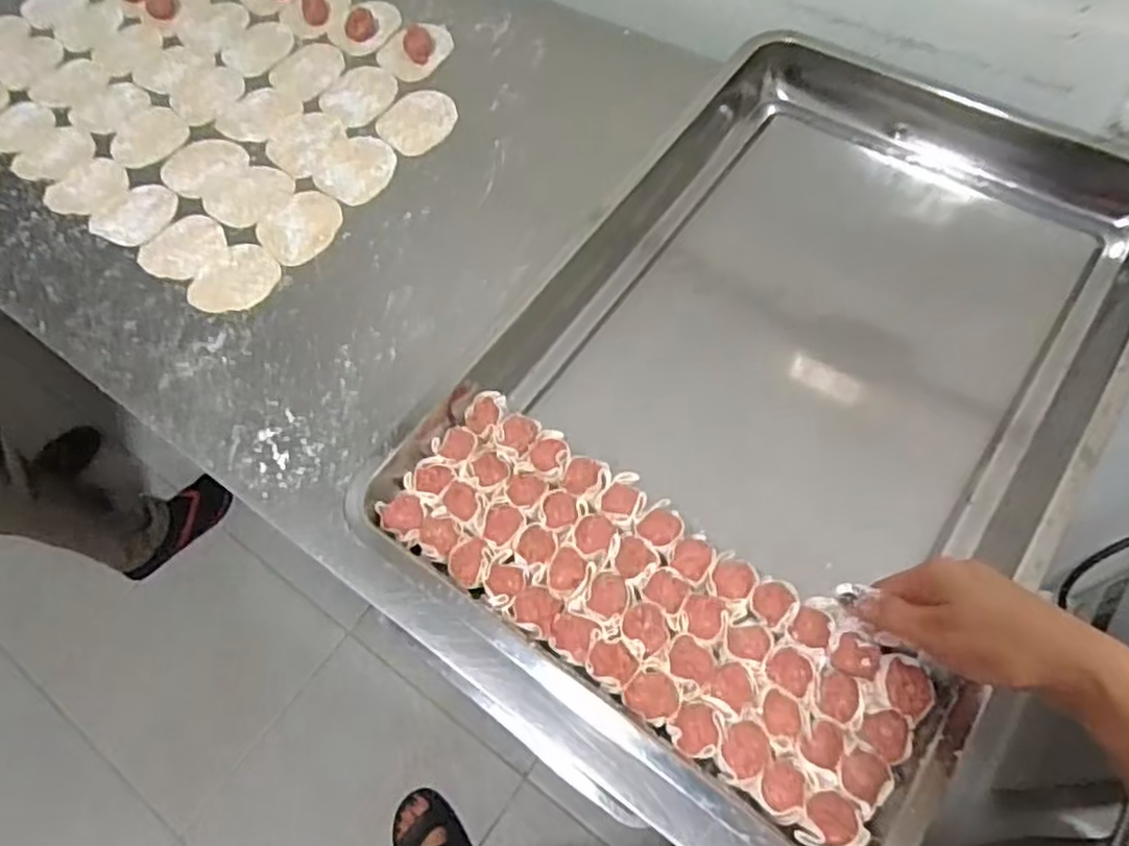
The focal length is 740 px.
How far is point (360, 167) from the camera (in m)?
0.711
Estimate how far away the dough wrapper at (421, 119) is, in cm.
73.9
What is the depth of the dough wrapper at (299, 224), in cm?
68.1
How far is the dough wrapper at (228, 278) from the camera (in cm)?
65.8
